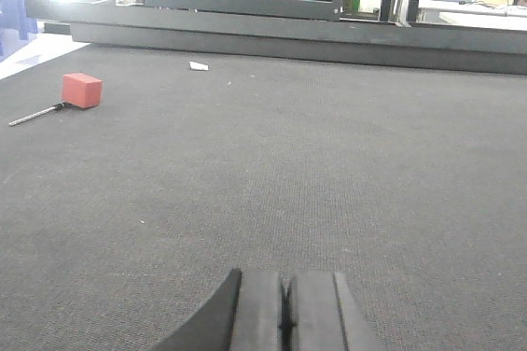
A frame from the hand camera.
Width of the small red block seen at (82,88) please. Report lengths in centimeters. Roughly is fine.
5 cm
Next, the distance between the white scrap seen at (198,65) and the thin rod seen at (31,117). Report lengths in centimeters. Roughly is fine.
39 cm
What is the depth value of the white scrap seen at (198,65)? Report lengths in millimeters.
874 mm
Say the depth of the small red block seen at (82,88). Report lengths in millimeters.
582 mm
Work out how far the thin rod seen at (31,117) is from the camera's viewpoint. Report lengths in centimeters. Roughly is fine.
55 cm
